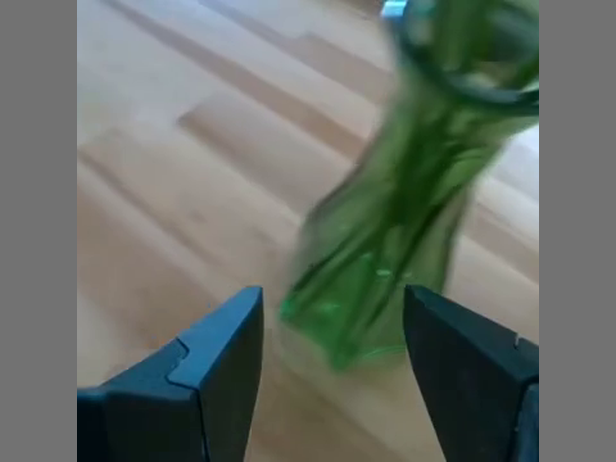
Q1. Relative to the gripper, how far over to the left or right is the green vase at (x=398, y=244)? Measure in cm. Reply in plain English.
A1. Close to 2.2 centimetres right.

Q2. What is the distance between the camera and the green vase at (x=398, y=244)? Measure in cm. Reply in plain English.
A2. Roughly 13.7 centimetres.

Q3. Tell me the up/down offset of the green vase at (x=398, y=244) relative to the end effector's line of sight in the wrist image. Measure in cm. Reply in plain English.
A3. Jog 0.4 centimetres up.

